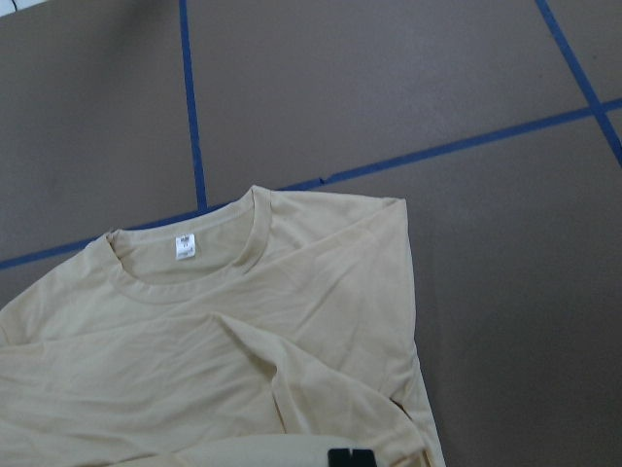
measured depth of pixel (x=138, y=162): 19.8 inches
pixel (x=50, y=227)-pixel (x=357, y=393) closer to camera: pixel (x=357, y=393)
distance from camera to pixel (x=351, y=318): 15.4 inches
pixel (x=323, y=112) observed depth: 18.9 inches
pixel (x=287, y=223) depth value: 17.0 inches
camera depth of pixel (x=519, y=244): 15.3 inches
